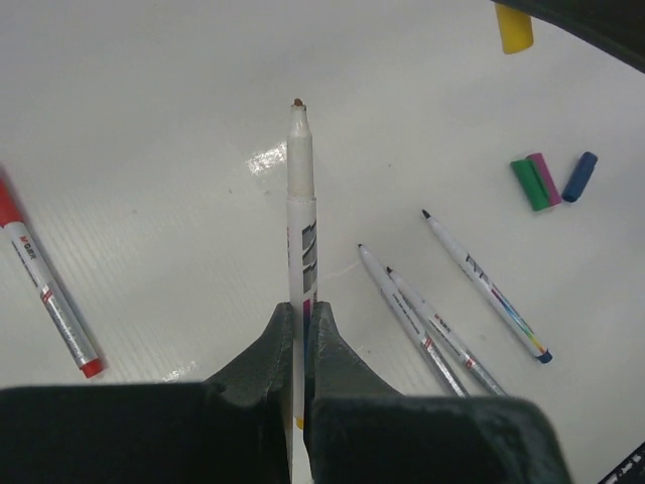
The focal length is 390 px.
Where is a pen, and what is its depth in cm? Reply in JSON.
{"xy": [458, 252], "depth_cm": 27.1}
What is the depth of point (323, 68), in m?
0.28
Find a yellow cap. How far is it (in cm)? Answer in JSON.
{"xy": [516, 29], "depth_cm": 14.4}
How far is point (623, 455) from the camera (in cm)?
27.3
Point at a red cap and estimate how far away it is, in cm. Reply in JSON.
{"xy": [10, 214], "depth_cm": 22.5}
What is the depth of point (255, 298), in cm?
24.8
